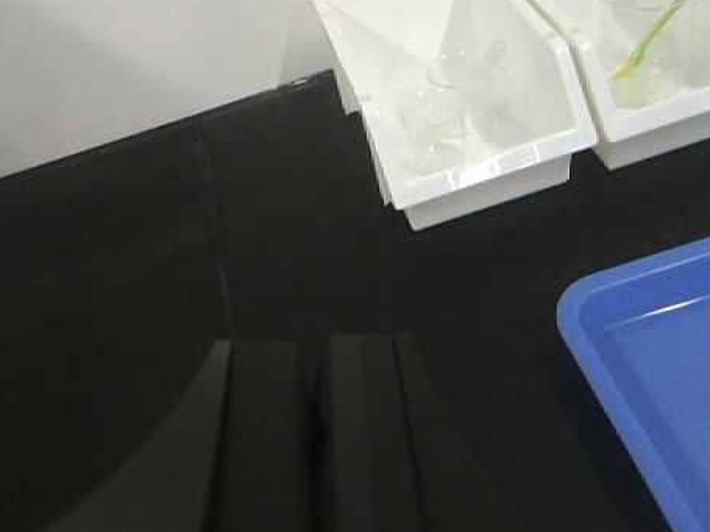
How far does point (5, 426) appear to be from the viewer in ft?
1.92

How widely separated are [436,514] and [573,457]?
1.378 feet

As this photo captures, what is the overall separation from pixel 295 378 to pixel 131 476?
27 mm

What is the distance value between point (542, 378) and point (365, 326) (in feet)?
0.42

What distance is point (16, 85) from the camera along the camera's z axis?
2.367 ft

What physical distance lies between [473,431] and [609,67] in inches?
13.43

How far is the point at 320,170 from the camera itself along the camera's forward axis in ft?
2.27

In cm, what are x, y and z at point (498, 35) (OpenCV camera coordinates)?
(12.1, -19.3, 63.7)

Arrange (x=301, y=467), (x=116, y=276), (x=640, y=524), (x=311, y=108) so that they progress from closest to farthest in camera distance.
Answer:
(x=301, y=467) < (x=640, y=524) < (x=116, y=276) < (x=311, y=108)

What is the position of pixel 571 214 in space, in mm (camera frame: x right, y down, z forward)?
(165, -39, 594)

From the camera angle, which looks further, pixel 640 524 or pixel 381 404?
pixel 640 524

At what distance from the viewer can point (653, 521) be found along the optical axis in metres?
0.44

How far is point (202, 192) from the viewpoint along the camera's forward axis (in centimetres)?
71.1

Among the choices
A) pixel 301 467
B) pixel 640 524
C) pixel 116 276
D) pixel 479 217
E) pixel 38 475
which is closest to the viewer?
pixel 301 467

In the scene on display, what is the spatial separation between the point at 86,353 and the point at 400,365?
1.813 ft

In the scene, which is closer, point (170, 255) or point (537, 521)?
point (537, 521)

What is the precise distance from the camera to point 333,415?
97 mm

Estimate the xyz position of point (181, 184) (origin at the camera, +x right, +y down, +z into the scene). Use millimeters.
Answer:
(-165, -77, 724)

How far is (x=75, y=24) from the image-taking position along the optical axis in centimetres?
69.4

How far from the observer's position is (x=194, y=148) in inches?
29.82

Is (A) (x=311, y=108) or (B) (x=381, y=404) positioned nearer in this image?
(B) (x=381, y=404)

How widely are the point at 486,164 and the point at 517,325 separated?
0.12m

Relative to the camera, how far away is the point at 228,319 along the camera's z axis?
60.4 cm
